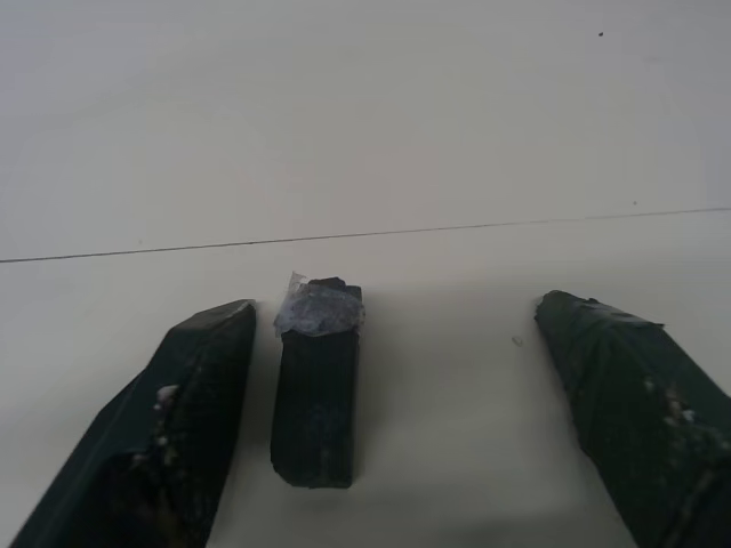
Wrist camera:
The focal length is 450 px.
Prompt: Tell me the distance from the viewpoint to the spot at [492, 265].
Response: Looks like 4.3 in.

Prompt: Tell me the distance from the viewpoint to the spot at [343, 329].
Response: Looks like 3.4 in.

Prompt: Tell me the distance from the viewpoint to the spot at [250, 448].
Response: Looks like 3.4 in.

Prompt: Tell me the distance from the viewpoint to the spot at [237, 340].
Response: Looks like 3.4 in.

